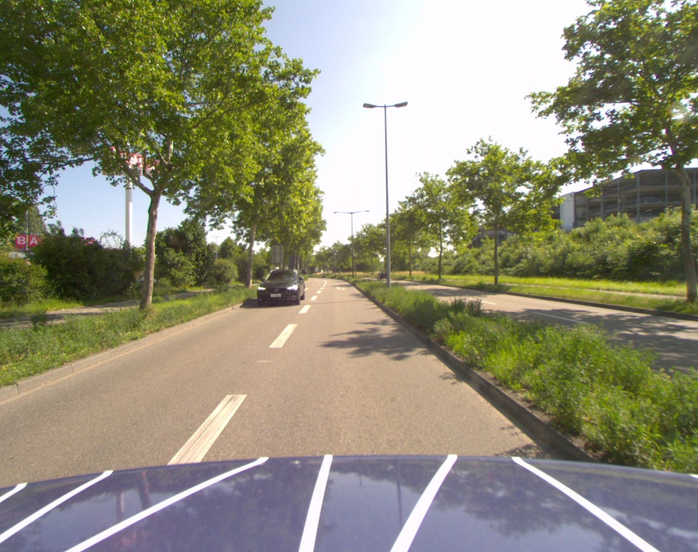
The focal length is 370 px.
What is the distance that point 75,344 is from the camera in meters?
6.75

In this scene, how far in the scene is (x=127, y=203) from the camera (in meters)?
55.9

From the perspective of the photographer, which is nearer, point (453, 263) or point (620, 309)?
point (620, 309)

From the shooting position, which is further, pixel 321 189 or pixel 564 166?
pixel 321 189

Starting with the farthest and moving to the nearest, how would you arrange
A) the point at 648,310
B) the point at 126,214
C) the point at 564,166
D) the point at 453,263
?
1. the point at 453,263
2. the point at 126,214
3. the point at 564,166
4. the point at 648,310

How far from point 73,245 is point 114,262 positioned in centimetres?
306

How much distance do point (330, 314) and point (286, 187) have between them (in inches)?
518

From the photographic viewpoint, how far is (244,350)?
7742 mm

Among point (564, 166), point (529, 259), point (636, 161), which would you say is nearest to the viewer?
point (564, 166)

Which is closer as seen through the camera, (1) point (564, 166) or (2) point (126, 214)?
(1) point (564, 166)

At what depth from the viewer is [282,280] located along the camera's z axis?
19.3 meters

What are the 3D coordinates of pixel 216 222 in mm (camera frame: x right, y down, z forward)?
(-10771, -4267, 28906)

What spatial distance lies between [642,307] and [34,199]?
20968 mm

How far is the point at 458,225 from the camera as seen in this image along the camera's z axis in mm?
39622

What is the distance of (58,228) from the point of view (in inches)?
692

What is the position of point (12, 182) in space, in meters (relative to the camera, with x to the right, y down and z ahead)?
(-10.74, -2.97, 11.04)

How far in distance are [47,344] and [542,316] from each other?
43.3 feet

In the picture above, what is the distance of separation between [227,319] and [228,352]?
5621 millimetres

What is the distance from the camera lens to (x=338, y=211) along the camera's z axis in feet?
176

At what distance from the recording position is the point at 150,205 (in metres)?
11.7

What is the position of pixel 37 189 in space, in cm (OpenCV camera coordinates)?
(-1081, -300, 1206)

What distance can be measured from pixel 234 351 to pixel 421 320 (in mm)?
4177

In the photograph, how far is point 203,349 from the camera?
312 inches
